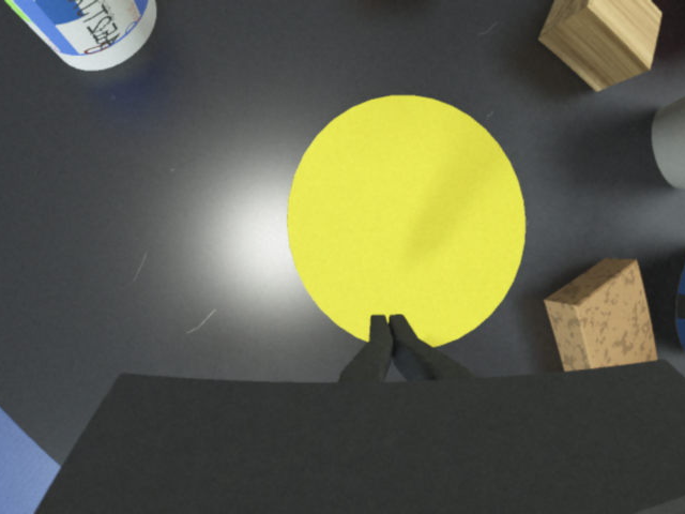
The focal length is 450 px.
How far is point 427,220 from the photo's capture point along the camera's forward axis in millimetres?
165

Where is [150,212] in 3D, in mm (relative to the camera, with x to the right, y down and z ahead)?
(-68, -16, 148)

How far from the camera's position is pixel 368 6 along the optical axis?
16.3 centimetres

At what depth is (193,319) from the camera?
15.2 cm

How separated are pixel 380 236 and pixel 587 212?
0.340 ft

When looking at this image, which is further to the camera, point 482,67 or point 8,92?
point 482,67

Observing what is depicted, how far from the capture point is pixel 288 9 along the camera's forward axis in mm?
156

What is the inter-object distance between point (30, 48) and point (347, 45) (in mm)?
130

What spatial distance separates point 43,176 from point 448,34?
0.566 feet

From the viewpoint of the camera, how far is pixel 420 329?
0.165 metres

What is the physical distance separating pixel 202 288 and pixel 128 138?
62 mm

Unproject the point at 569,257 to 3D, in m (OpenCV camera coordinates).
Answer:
(0.103, 0.000, 0.184)

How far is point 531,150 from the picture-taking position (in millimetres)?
178

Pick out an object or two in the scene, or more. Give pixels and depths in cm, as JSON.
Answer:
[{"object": "cube", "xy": [603, 38], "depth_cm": 15.1}, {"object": "coaster", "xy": [406, 218], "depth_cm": 16.3}, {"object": "box", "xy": [603, 317], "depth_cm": 16.3}]

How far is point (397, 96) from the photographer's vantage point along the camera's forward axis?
16.1cm

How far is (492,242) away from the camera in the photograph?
171 millimetres
